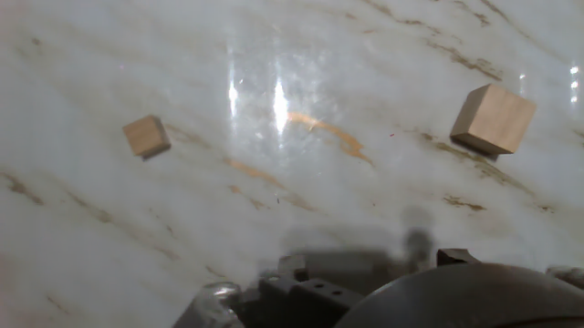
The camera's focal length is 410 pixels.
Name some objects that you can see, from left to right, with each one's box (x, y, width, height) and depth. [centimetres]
- wooden cube: [123, 115, 48, 43]; 39.6 cm
- wooden cube: [451, 85, 85, 69]; 38.5 cm

